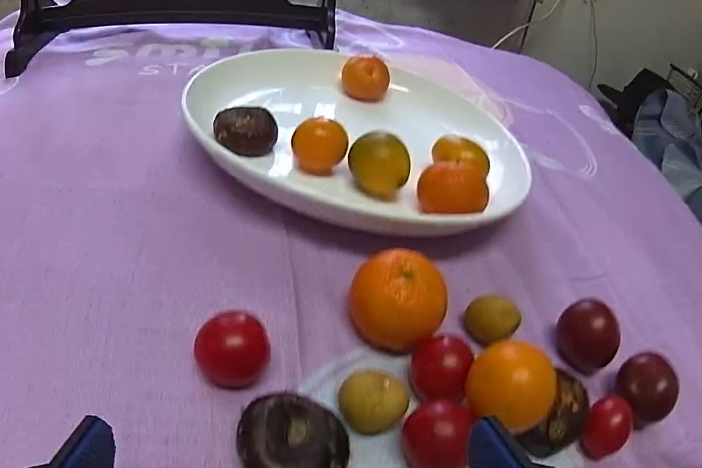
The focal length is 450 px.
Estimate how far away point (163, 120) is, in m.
0.31
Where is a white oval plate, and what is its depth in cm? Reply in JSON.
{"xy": [294, 84], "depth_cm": 36.2}
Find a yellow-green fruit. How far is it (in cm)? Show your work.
Position in the image: (371, 399)
Edges: (348, 423), (394, 378)
Size in the image = sqrt((394 - 348)^2 + (423 - 378)^2) = 64 px
Actual size: about 2.5 cm
Distance from the camera = focal length * actual size / size in the image = 450 * 2.5 / 64 = 17.6 cm
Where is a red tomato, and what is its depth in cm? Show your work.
Position in the image: (233, 349)
Edges: (231, 311), (231, 387)
Size in the image = 387 - 311 = 76 px
Actual size: about 3.0 cm
Distance from the camera = focal length * actual size / size in the image = 450 * 3.0 / 76 = 17.8 cm
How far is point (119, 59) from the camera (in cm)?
38.0
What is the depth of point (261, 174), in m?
0.22
